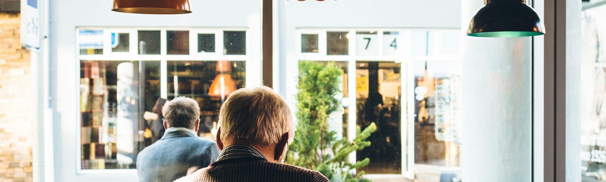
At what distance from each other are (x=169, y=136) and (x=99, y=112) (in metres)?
2.92

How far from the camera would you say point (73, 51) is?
540 cm

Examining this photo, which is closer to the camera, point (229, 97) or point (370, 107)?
point (229, 97)

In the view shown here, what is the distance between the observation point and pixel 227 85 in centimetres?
541

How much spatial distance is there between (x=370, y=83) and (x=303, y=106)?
120cm

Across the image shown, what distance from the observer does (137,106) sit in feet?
17.8

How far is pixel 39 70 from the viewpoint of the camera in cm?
530

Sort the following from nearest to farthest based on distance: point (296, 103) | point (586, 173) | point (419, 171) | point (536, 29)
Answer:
1. point (536, 29)
2. point (586, 173)
3. point (296, 103)
4. point (419, 171)

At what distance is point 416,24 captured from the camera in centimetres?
553

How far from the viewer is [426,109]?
556 cm

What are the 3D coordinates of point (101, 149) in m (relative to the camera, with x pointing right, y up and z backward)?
(-2.29, -0.67, -5.46)

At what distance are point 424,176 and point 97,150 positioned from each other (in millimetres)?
3758

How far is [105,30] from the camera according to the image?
539 centimetres

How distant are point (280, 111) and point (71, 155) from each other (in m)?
4.75

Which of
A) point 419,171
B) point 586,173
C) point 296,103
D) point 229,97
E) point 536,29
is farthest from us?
point 419,171

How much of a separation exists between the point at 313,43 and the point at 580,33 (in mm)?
2827

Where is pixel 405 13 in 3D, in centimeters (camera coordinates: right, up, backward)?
(118, 89, -550)

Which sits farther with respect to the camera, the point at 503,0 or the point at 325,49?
the point at 325,49

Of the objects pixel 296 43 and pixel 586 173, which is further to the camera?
pixel 296 43

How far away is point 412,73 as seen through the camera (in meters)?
5.59

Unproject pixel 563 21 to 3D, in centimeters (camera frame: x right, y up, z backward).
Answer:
(176, 47, -326)

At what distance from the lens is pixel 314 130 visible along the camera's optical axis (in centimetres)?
455

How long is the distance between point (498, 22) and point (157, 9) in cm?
154
